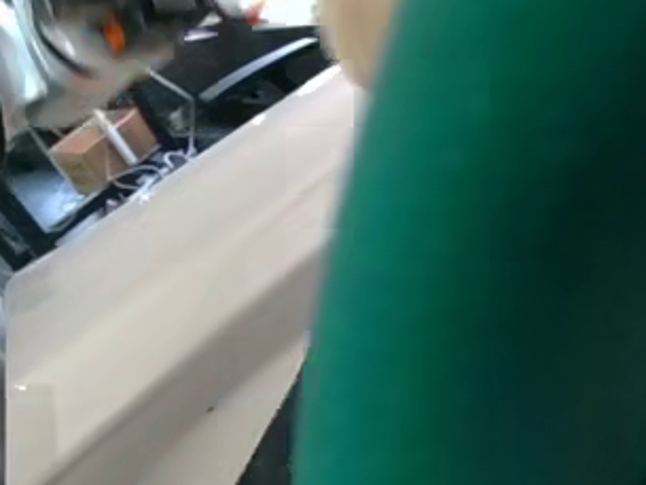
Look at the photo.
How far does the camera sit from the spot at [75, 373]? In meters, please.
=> The camera sees the spot at [75, 373] at a depth of 0.563 meters.
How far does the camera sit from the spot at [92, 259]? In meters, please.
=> The camera sees the spot at [92, 259] at a depth of 0.735 meters.
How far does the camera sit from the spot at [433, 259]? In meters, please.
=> The camera sees the spot at [433, 259] at a depth of 0.051 meters.
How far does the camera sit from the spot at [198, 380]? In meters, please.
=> The camera sees the spot at [198, 380] at a depth of 0.466 meters.
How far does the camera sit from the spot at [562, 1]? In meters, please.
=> The camera sees the spot at [562, 1] at a depth of 0.051 meters.
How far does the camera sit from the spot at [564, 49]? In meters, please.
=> The camera sees the spot at [564, 49] at a depth of 0.050 meters.
